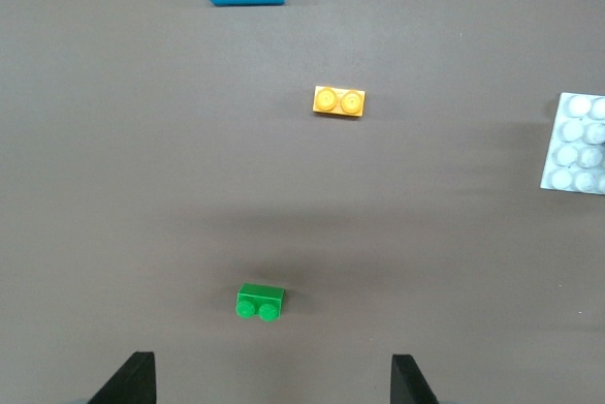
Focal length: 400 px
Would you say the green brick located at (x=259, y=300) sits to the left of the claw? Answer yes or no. yes
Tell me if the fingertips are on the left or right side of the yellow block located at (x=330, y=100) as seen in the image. left
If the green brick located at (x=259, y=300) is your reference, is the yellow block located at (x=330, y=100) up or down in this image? up
